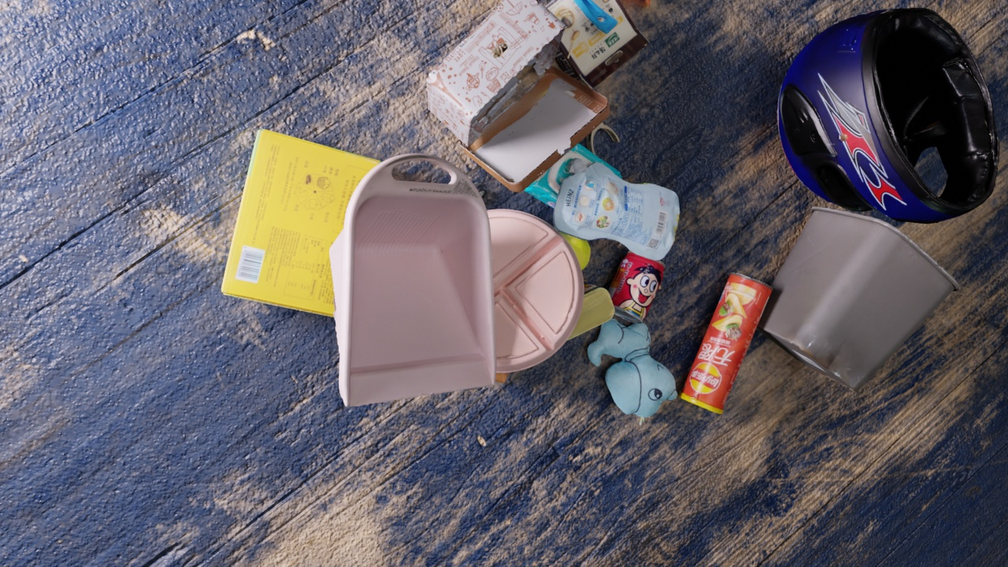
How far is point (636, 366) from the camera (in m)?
1.08
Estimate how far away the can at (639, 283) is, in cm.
107.4
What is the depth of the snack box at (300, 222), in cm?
92.2
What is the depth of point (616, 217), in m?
0.99
